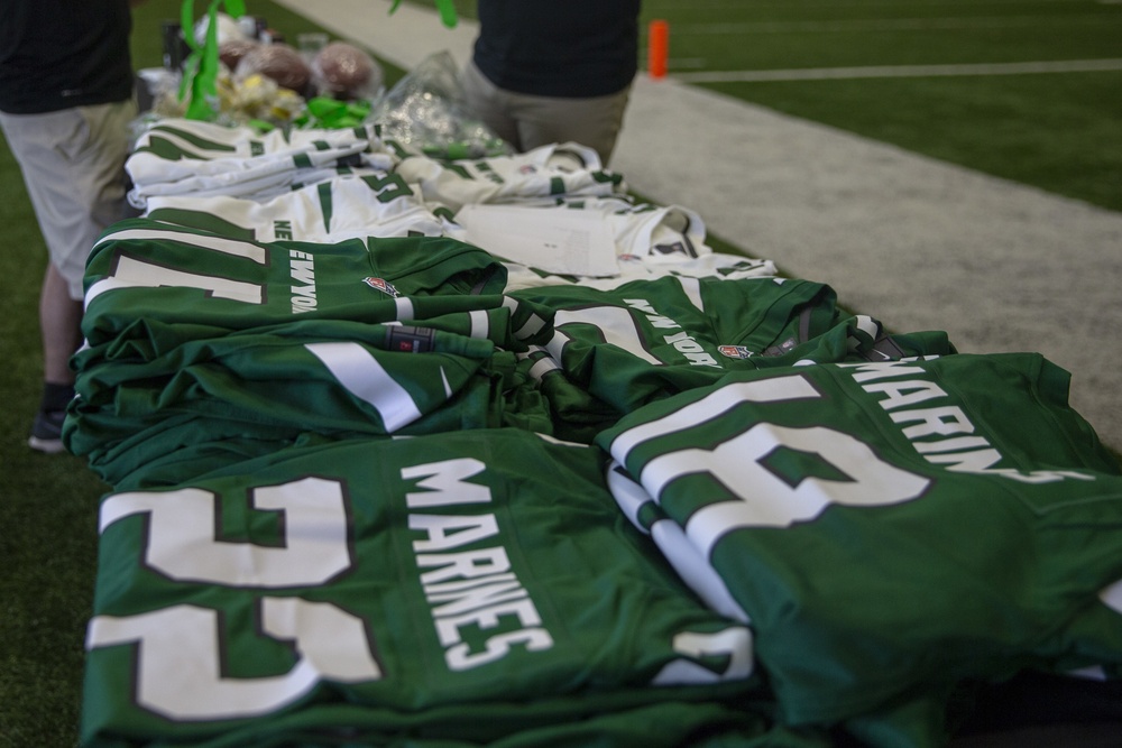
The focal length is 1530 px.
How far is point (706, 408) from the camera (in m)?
1.313
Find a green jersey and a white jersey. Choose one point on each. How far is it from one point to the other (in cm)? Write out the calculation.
Green jersey: at (689, 336), depth ≈ 152.7 cm
White jersey: at (628, 238), depth ≈ 177.4 cm
Gap across the image ≈ 13.0 cm
Depth gap = 177.4 - 152.7 = 24.7 cm
Straight-line distance = sqrt(gap across the image^2 + depth gap^2) = sqrt(13.0^2 + 24.7^2) = 27.9 cm
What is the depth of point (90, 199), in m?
2.040
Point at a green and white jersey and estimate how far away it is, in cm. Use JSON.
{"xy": [300, 380], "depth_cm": 133.6}
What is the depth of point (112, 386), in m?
1.325
